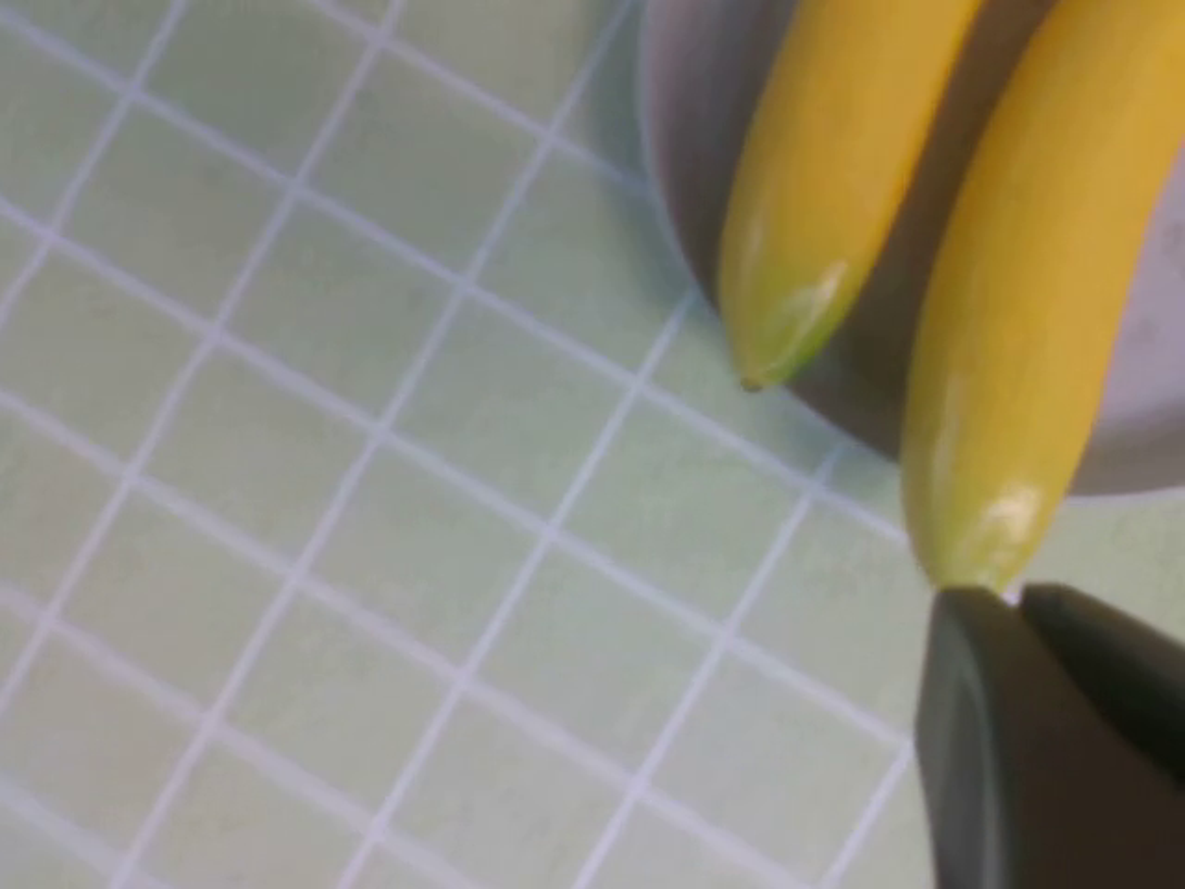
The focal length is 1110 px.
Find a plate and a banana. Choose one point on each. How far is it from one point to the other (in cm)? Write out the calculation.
Plate: pixel (706, 54), depth: about 25.8 cm
Banana: pixel (1030, 282), depth: about 22.0 cm
Offset across the image: about 8.3 cm
Depth offset = 25.8 - 22.0 = 3.8 cm
Distance = sqrt(offset across the image^2 + depth offset^2) = sqrt(8.3^2 + 3.8^2) = 9.1 cm
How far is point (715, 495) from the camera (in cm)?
27.6
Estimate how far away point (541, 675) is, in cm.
27.3
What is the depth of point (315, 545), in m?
0.274
